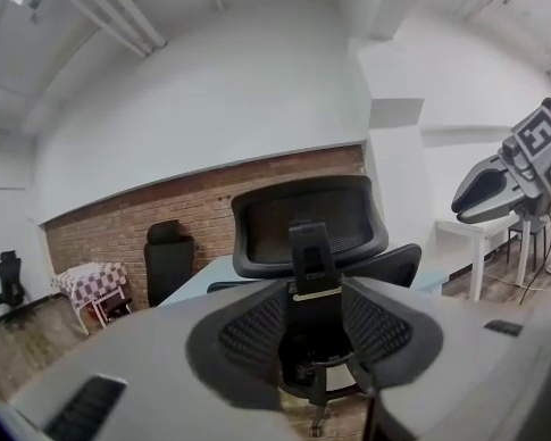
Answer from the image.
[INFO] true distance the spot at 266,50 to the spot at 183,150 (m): 0.95
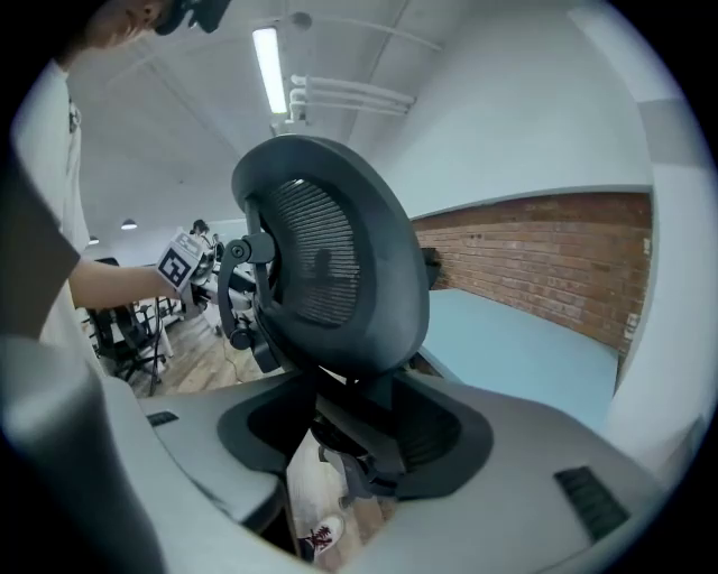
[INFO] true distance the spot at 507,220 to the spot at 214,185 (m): 6.14
